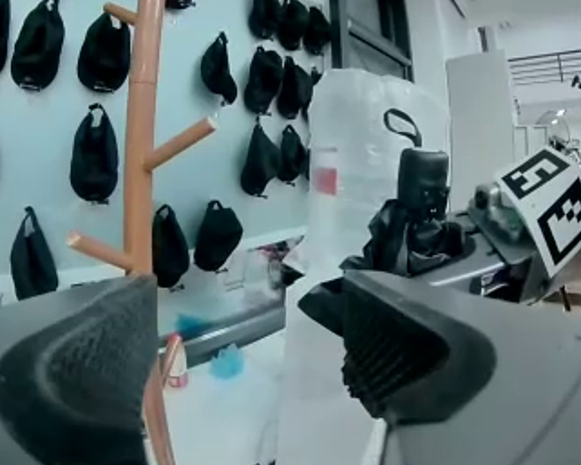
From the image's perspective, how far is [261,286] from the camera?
134.7 centimetres

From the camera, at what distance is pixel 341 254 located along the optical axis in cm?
60.4

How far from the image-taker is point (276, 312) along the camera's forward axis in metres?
1.330

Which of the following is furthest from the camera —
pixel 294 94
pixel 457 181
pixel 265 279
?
pixel 457 181

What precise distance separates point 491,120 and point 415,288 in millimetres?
2019

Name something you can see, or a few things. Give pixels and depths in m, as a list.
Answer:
- umbrella (417, 216): 0.219 m
- coat stand (145, 78): 0.236 m

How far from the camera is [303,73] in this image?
1028 millimetres

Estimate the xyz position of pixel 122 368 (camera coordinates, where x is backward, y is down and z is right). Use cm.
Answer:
(-8.1, 4.8, -5.2)

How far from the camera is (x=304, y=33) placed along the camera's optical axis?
1018 millimetres

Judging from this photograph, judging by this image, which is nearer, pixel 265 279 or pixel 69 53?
pixel 69 53

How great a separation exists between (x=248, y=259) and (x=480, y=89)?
179.4 cm

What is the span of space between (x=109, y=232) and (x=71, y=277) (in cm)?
18.0

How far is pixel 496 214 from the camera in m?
0.224

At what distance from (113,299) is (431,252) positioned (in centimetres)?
22.1

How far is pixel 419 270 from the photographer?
22.2cm

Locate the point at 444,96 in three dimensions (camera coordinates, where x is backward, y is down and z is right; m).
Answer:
(-1.662, -0.885, 1.129)

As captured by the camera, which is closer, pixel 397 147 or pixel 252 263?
pixel 397 147

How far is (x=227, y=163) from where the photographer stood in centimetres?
96.2
